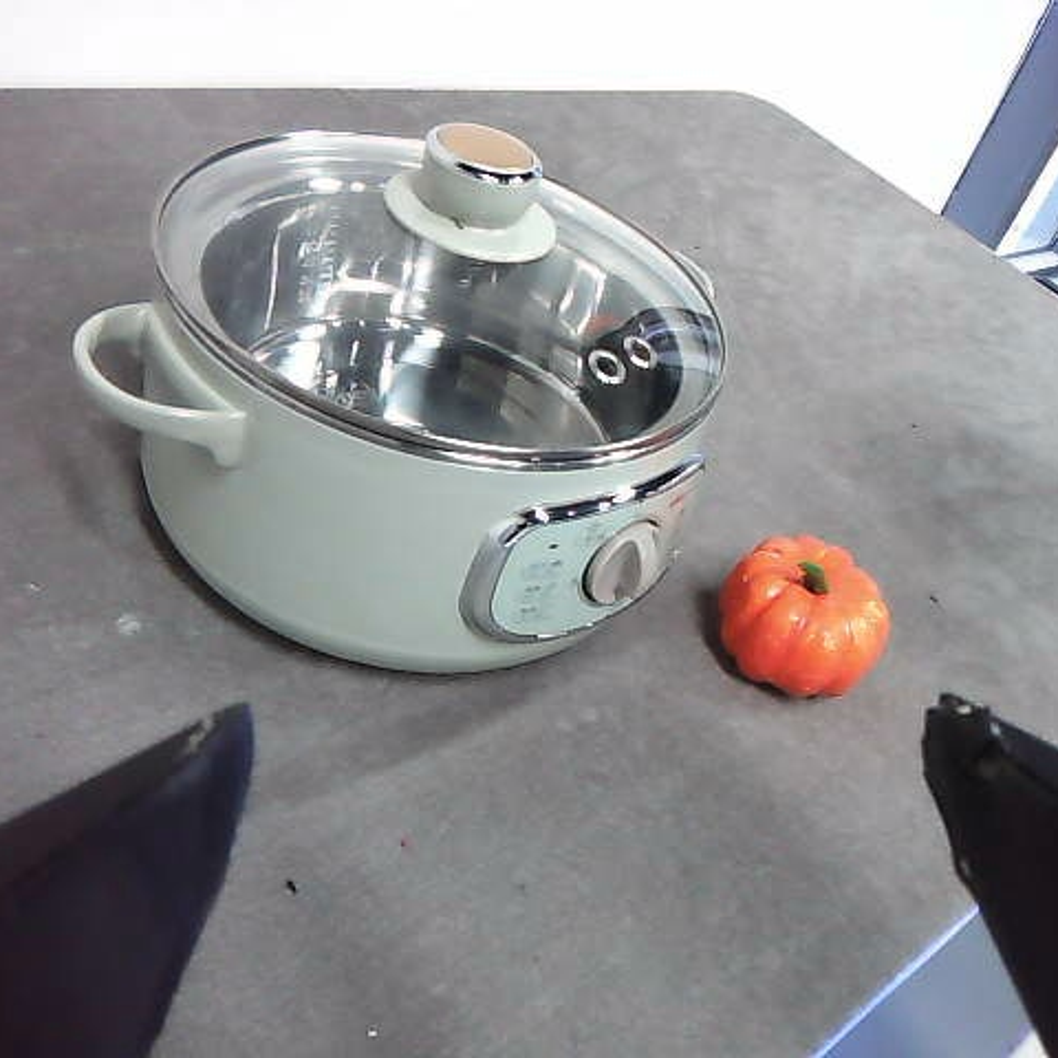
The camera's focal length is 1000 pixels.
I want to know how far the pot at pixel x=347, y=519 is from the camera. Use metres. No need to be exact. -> About 0.36 metres from the camera.
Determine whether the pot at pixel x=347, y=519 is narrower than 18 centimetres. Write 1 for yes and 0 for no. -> 0
